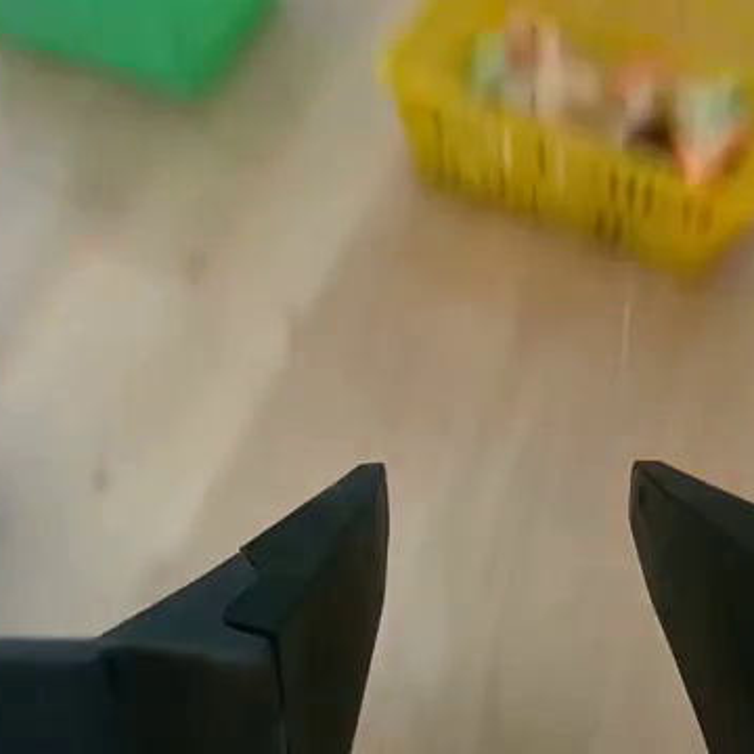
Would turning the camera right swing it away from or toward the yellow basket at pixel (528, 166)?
Toward.

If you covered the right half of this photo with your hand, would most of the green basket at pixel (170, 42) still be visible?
Yes.

